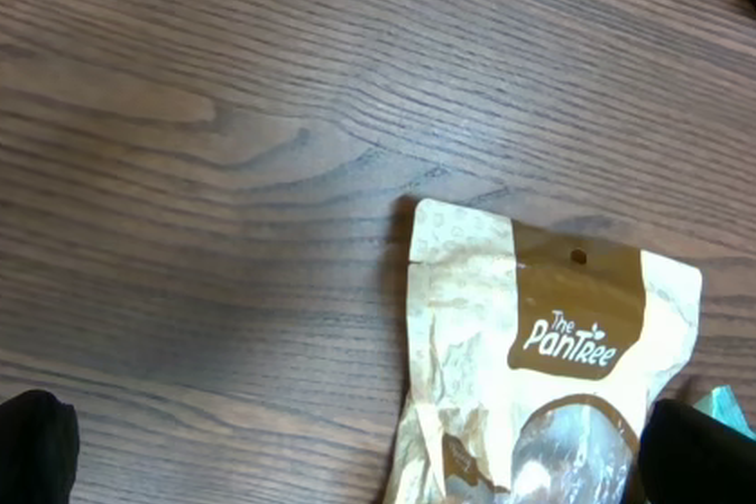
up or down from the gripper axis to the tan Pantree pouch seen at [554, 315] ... down
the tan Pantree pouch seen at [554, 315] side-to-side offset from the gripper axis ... 3.2 inches to the right
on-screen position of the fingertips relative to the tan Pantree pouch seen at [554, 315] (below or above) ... below
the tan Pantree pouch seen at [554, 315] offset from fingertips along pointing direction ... 4.9 inches
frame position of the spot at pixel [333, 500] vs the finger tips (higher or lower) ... lower
